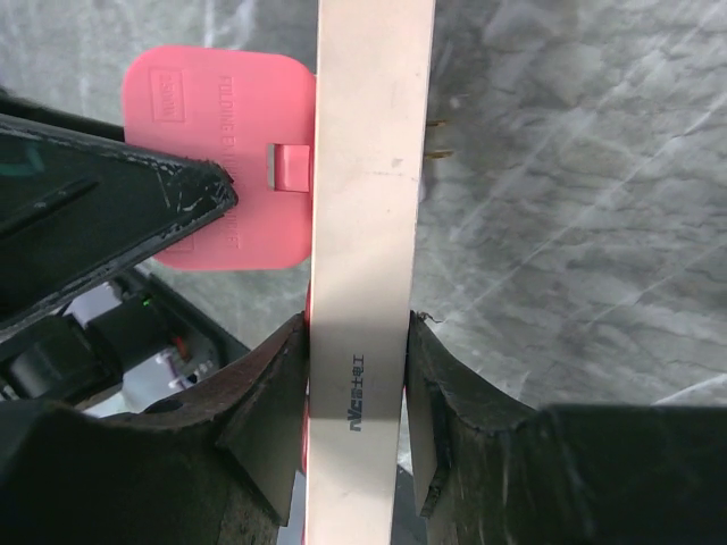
Q: Measure how far the pink plate seen at <216, 159> and the point at <66, 174> are from each other. In inches, please. Format: JSON
A: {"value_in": 1.5}
Q: What's the z-distance of the pink plate seen at <216, 159> from the camera, in inches? Format: JSON
A: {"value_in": 5.1}
Q: Say the depth of the point at <446, 112>. In inches, please. Format: JSON
A: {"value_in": 7.0}
Q: What distance is there between the point at <306, 196> and the point at <446, 112>, in inches? Format: JSON
A: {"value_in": 3.0}
